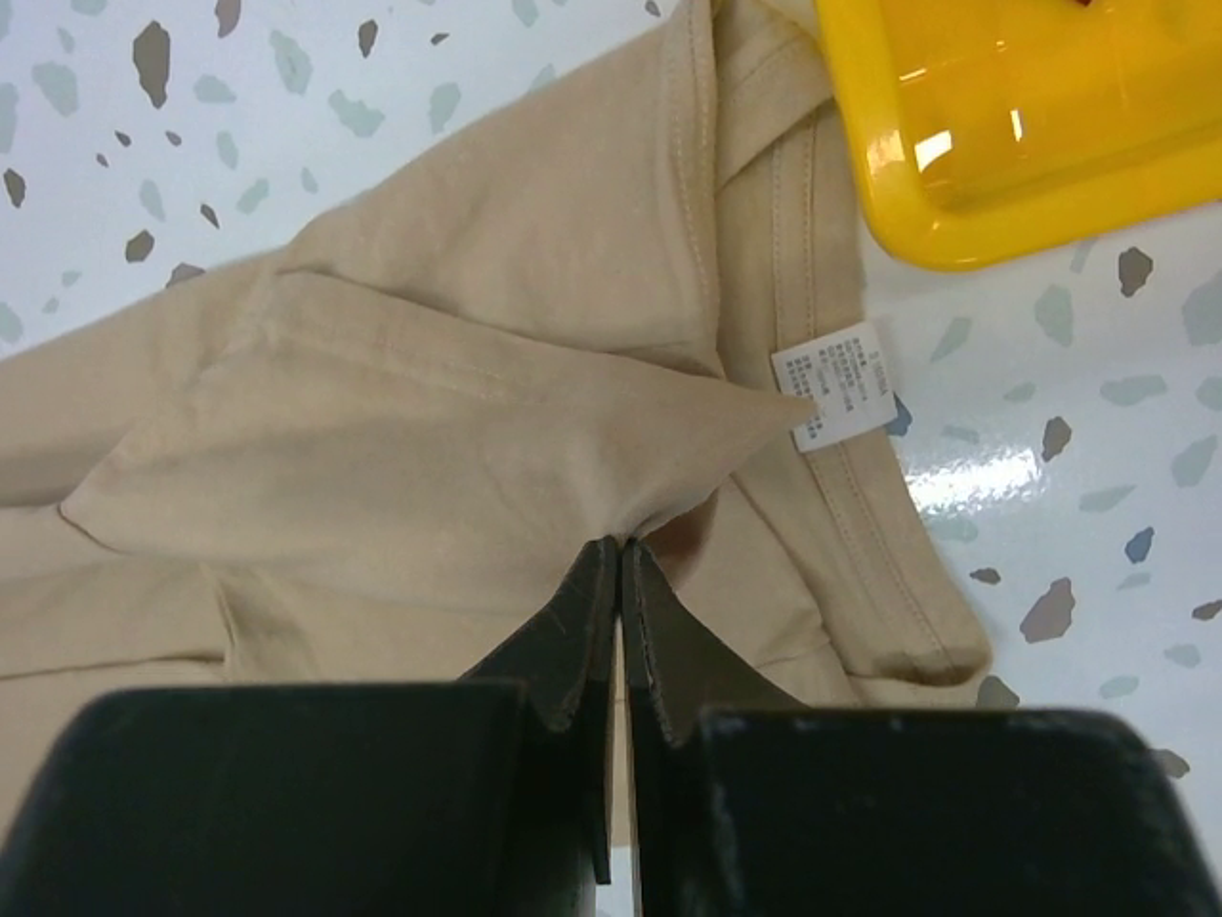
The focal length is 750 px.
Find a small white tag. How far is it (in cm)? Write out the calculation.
Pixel: (837, 371)
Edge pixels: (821, 337), (850, 436)
Size in the image = sqrt((850 - 821)^2 + (436 - 337)^2) = 103 px
Physical size ≈ 3.0 cm
Depth = focal length * physical size / size in the image = 750 * 3.0 / 103 = 21.8 cm
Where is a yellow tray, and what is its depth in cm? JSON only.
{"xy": [1016, 125], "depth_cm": 19.6}
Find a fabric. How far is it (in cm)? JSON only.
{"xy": [340, 453], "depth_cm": 24.1}
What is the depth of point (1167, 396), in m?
0.21
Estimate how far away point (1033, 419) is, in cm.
21.6
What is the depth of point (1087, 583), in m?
0.22
